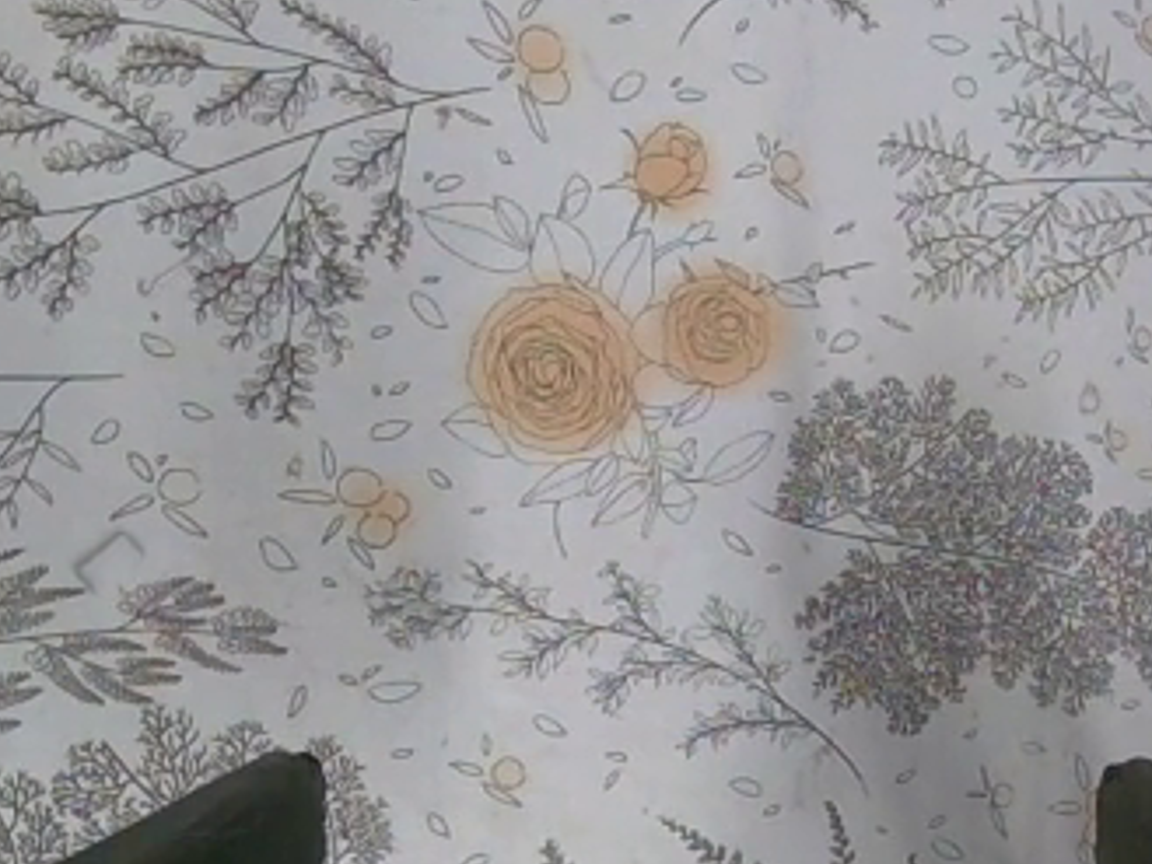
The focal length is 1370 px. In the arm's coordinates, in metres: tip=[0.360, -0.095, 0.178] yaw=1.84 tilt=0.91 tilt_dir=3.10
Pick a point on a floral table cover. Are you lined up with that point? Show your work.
Floral table cover: pixel (583, 295)
Where the gripper would land, going straight down: (441, 673)
Error right in the picture ~ 0.032 m
Error up in the picture ~ 0.087 m
Picture right, in the arm's axes = (cos(yaw), sin(yaw)) = (cos(1.84), sin(1.84)) = (-0.266, 0.964)
Picture up, in the arm's axes = (-sin(yaw), cos(yaw)) = (-0.964, -0.266)
Move = error right * picture right + error up * picture up = 0.032 * (-0.266, 0.964) + 0.087 * (-0.964, -0.266) = (-0.092, 0.008) m
Goal = tip + move = (0.360, -0.095) + (-0.092, 0.008) = (0.268, -0.087) m
Length of the move = sqrt((-0.092)**2 + 0.008**2) = 0.092 m
Lined up (within 0.02 m)? 0.092 >= 0.02, so no
